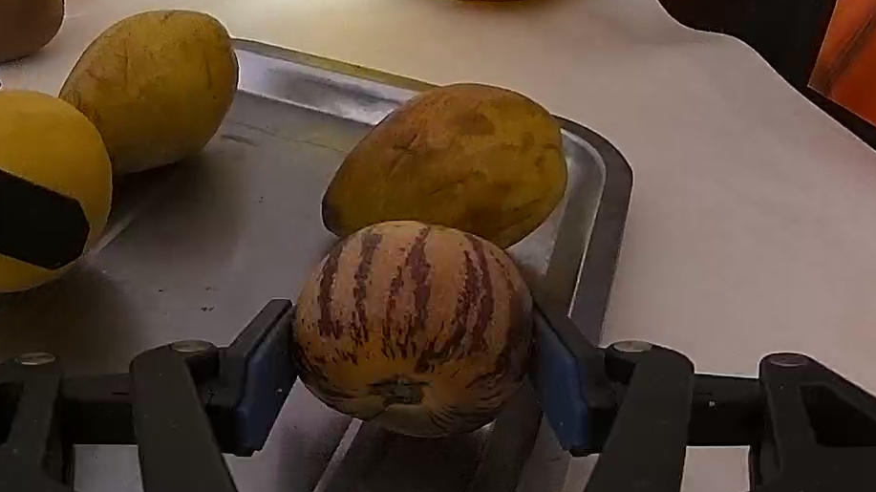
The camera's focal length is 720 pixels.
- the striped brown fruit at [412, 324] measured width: 4.3 cm
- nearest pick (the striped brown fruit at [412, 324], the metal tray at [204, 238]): the striped brown fruit
